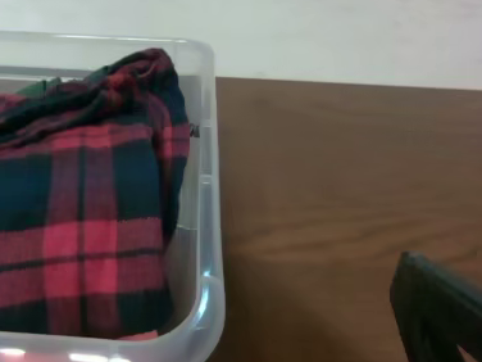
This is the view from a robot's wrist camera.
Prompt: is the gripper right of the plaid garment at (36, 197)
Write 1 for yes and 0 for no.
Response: 1

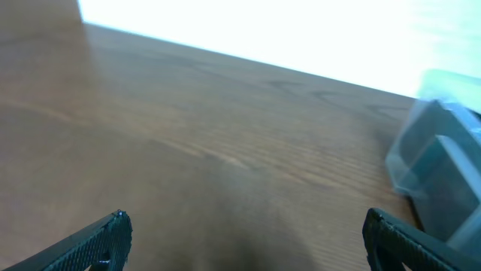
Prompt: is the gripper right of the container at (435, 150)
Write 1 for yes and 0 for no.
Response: 0

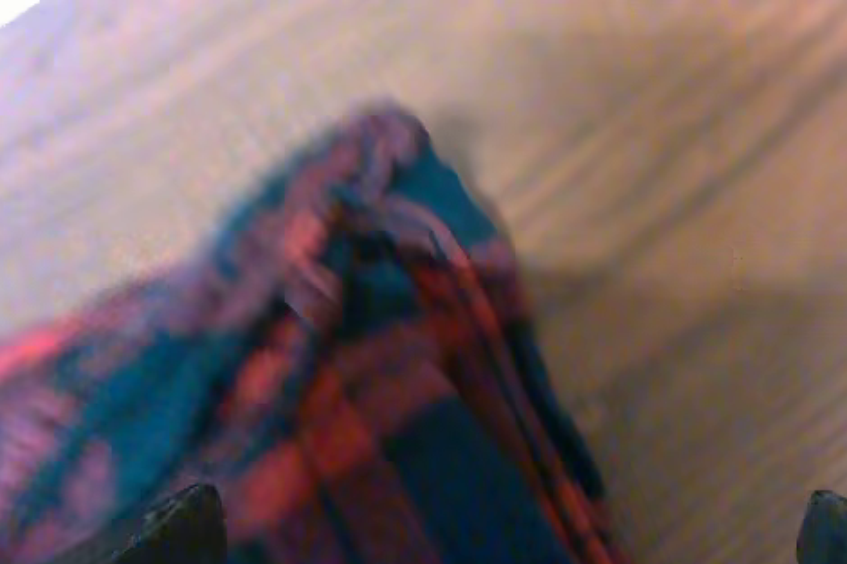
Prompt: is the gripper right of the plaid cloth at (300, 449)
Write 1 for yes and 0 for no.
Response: 1

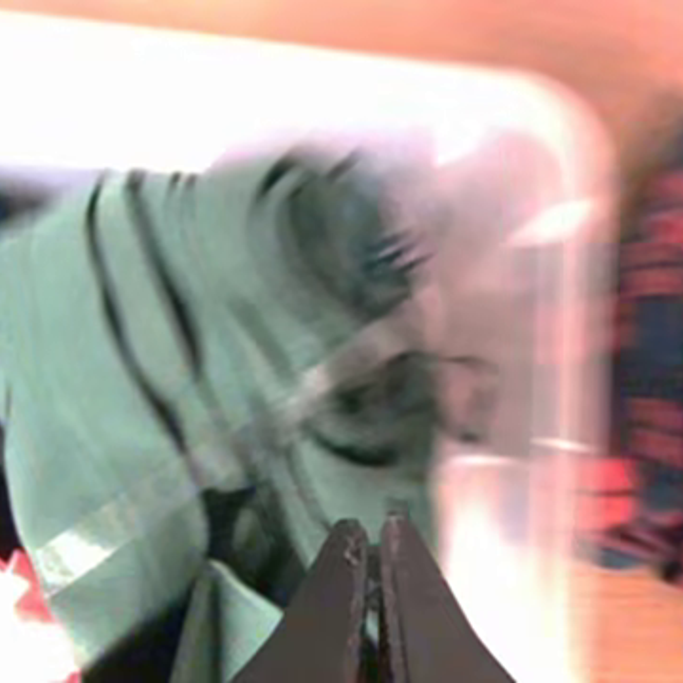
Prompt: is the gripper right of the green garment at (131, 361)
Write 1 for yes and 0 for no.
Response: 1

